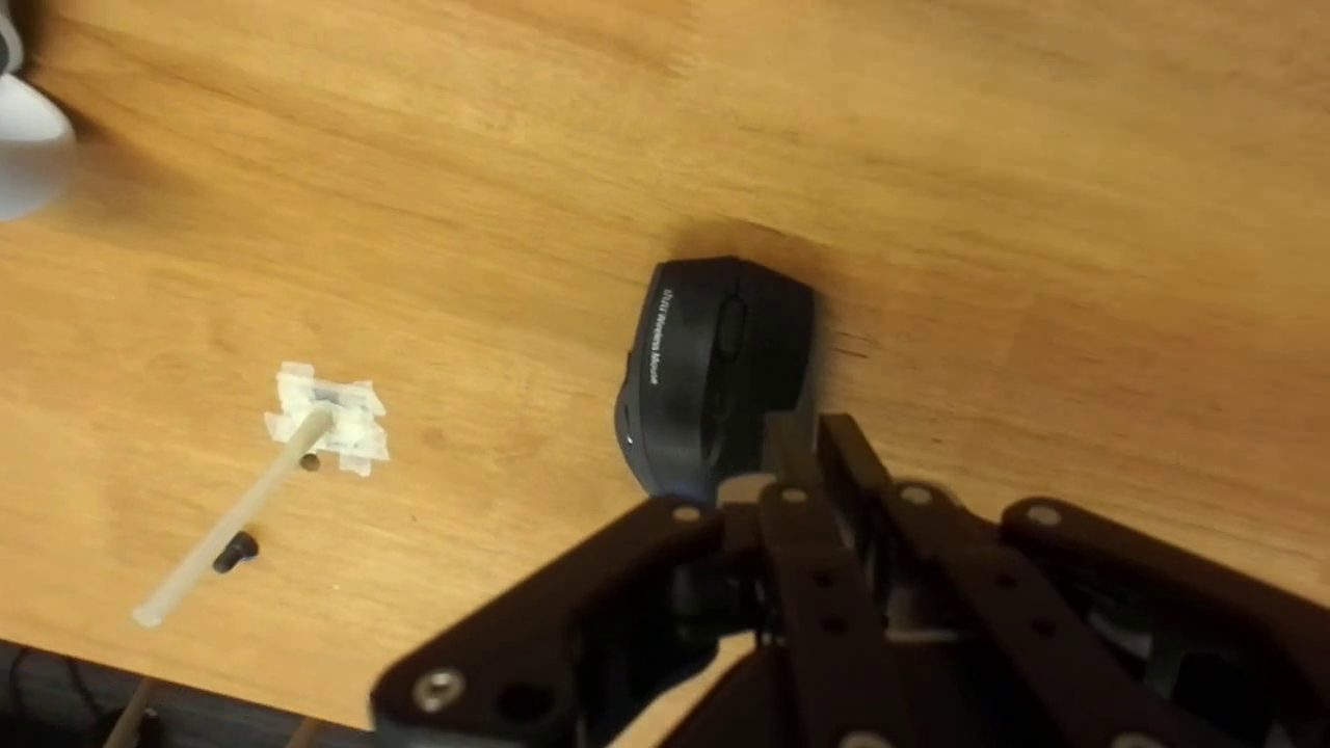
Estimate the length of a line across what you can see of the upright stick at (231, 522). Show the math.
Real size ≈ 10.1 cm
Endpoints: (141, 625), (333, 407)
Size in the image = √((333 − 141)² + (625 − 407)²) = 290 px
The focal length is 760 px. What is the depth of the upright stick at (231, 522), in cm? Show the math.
Depth = focal length × real size / size in the image = 760 × 10.1 / 290 = 26.5 cm
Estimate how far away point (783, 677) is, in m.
0.09
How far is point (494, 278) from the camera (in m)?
0.27
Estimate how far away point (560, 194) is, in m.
0.25
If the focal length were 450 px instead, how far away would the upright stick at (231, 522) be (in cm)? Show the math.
Depth = focal length × real size / size in the image = 450 × 10.1 / 290 = 15.7 cm
